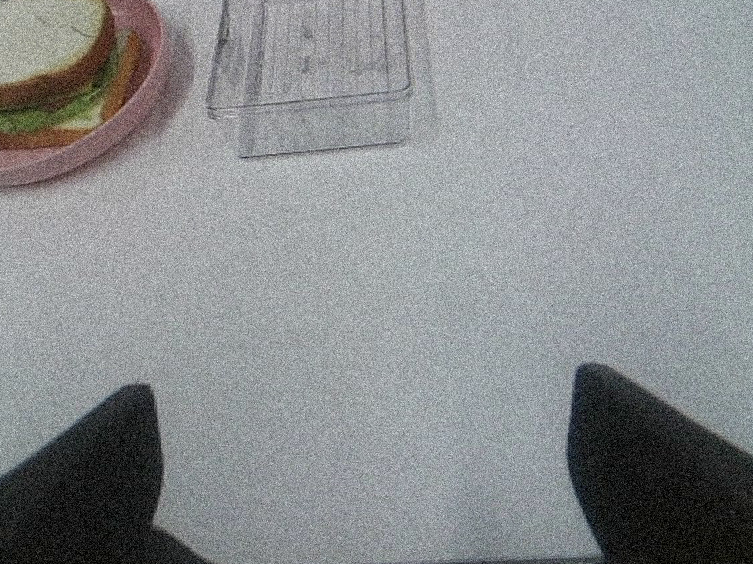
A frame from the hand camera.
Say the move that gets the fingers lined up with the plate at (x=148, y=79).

Left: 137 millimeters, up: 16 millimeters.

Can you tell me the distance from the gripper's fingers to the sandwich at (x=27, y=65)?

434 millimeters.

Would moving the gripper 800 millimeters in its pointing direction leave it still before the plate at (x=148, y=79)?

Nope.

